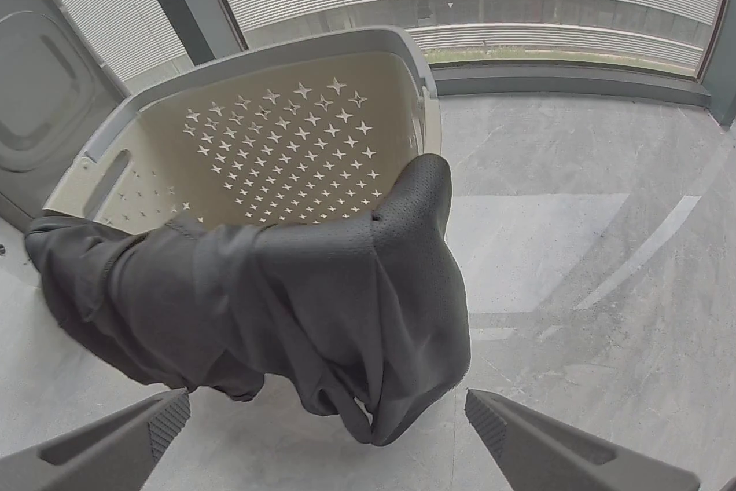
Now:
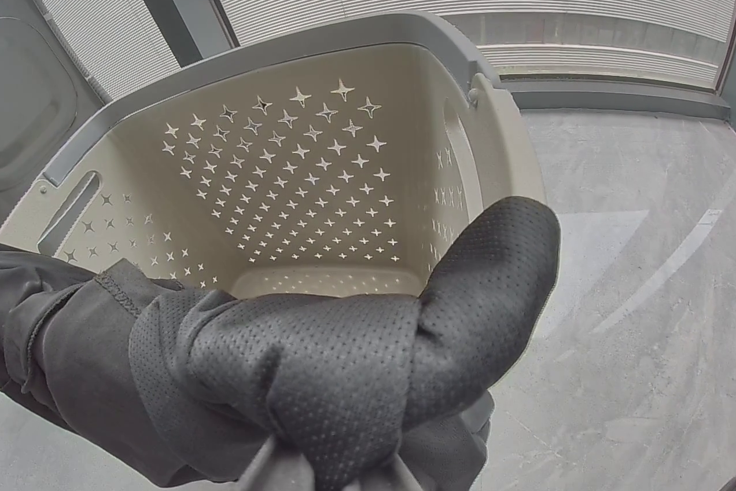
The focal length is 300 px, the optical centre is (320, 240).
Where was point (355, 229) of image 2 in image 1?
[347, 199]
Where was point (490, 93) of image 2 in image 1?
[426, 102]
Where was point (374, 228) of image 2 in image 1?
[363, 198]
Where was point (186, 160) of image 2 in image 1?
[204, 140]
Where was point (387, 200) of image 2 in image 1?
[373, 174]
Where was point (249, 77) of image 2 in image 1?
[260, 73]
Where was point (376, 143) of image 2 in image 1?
[364, 127]
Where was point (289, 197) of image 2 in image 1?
[291, 171]
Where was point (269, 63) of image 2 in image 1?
[277, 63]
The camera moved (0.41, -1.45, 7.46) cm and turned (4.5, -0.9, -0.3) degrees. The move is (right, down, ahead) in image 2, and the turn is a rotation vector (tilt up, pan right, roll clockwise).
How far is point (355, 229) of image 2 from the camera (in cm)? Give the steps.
Match in image 1: (347, 199)
Lens distortion: small
Without the rotation = (347, 199) rotated by (-4.5, 0.9, 0.3) degrees = (352, 223)
Disparity in y = 223 − 229 = -6 px, too small to triangulate
Estimated depth ≈ 39.4 cm
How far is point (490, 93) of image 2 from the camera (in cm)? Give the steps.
Match in image 1: (426, 102)
Lens distortion: too large to triangulate
Estimated depth ≈ 9.8 cm
